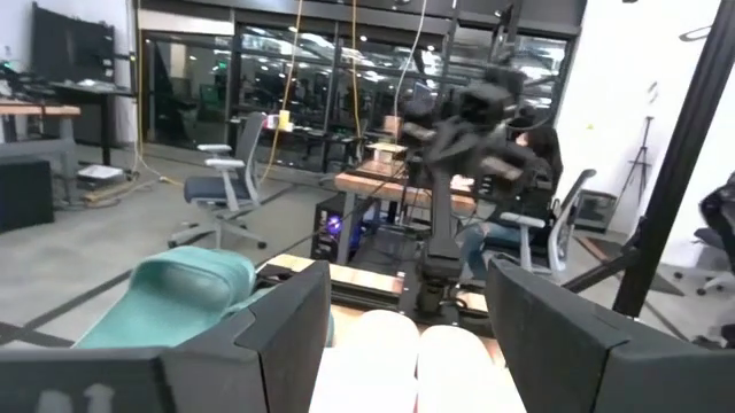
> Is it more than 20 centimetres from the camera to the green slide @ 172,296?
yes
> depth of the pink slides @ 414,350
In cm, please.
39 centimetres
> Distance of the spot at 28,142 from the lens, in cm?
285 centimetres
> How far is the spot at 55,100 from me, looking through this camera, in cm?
324 centimetres
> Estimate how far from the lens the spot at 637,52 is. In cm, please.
456 centimetres
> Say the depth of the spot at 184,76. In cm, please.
489 centimetres
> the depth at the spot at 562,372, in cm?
7 centimetres
